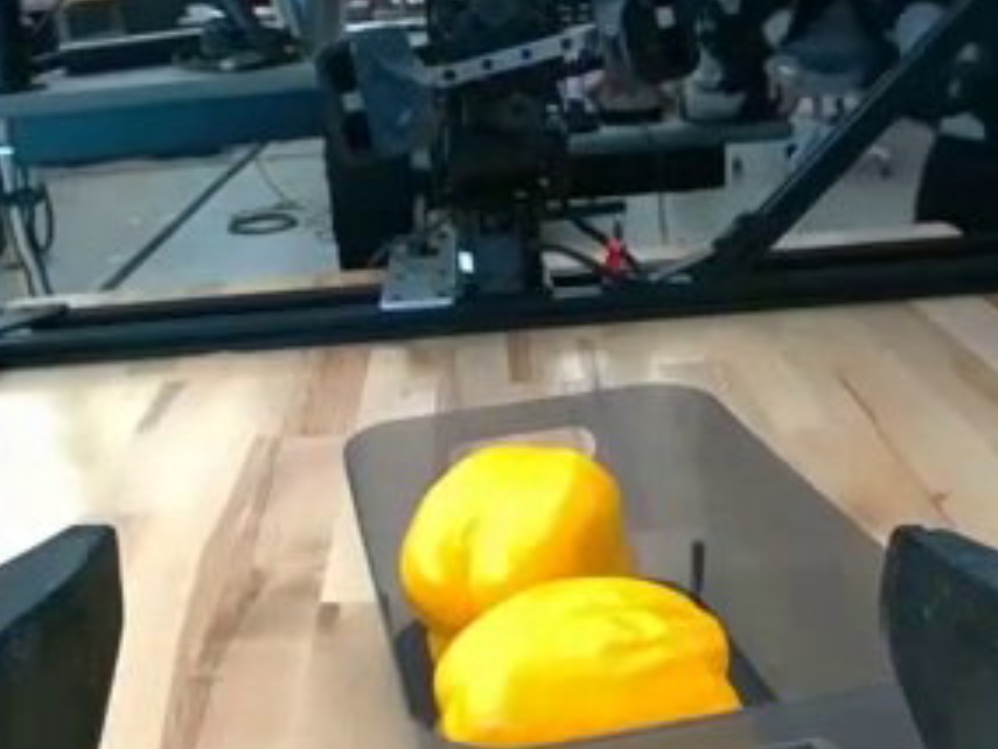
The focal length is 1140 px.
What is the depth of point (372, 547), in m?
0.40
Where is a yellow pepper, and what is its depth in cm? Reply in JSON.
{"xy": [516, 523], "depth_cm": 36.2}
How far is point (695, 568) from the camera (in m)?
0.44
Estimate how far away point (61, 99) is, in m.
1.12
